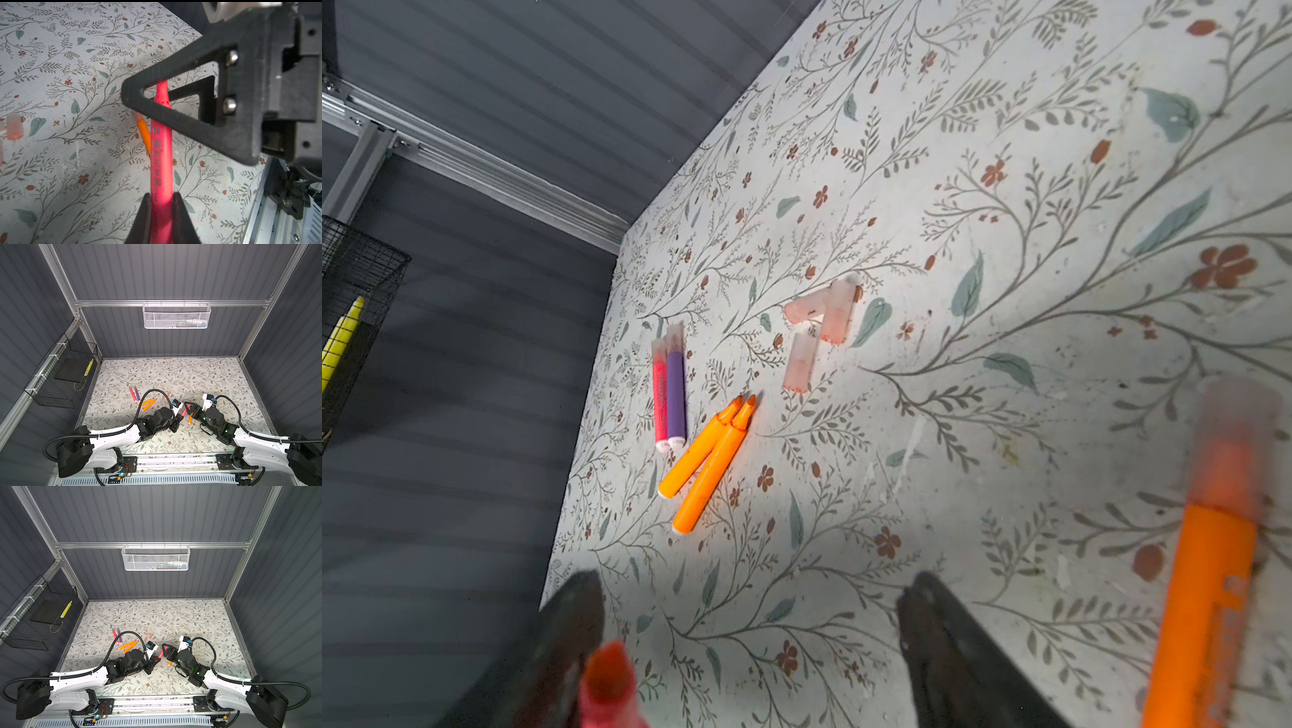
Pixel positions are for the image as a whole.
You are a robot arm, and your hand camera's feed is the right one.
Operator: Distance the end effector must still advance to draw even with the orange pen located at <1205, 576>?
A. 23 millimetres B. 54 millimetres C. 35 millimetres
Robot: A.
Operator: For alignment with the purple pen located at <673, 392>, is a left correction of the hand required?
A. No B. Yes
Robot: B.
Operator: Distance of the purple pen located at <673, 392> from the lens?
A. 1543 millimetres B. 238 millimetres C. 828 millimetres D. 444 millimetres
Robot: D.
